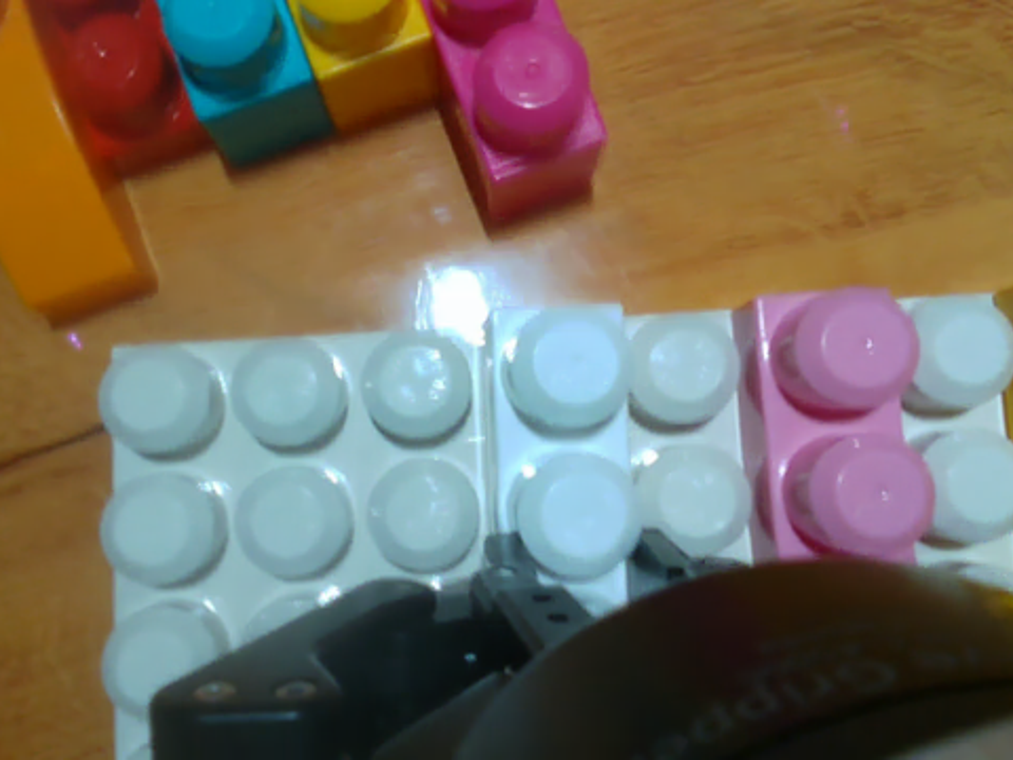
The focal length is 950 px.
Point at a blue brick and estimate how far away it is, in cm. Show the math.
Position in the image: (256, 98)
Edges: (188, 89), (303, 46)
Span in pixels = sqrt((303 - 188)**2 + (89 - 46)**2) = 123 px
Actual span ~ 3.1 cm
Depth = focal length * actual span / span in pixels = 950 * 3.1 / 123 = 23.9 cm
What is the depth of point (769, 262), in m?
0.265
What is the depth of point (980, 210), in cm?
26.4
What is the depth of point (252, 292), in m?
0.270
